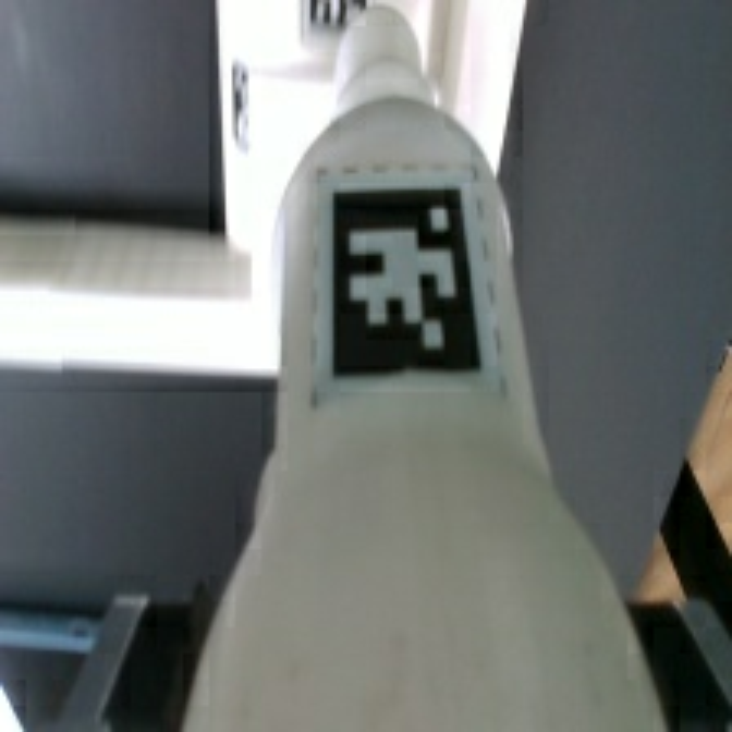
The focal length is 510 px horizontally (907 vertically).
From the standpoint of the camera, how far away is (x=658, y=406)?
0.30m

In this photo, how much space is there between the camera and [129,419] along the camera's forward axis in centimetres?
26.9

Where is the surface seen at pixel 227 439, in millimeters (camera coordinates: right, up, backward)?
(-78, -24, -279)

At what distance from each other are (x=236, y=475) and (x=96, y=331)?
9.7 cm

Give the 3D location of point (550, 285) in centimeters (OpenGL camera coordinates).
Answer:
(9.0, 2.1, -26.0)

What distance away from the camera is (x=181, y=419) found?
27.2cm

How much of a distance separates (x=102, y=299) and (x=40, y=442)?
9.8cm

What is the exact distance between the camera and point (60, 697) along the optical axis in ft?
1.10

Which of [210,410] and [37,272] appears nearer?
[37,272]

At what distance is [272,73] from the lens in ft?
0.60

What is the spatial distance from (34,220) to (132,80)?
6.0 centimetres

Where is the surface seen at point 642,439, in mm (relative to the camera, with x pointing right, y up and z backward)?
(161, -27, -308)

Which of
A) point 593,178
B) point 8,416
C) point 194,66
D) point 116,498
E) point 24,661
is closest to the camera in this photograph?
point 194,66

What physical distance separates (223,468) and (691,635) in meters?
0.24

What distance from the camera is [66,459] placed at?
0.28 meters

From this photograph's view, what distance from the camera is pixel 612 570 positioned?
353 millimetres

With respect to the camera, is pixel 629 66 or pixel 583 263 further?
pixel 583 263

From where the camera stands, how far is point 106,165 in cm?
21.5

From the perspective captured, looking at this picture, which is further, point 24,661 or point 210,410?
point 24,661

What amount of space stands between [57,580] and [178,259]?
0.549 feet

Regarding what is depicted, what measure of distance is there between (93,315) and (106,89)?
0.165 ft

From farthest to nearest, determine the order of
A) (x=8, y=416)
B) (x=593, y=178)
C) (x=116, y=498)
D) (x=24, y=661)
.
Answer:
1. (x=24, y=661)
2. (x=116, y=498)
3. (x=8, y=416)
4. (x=593, y=178)

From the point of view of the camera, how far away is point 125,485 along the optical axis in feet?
0.94
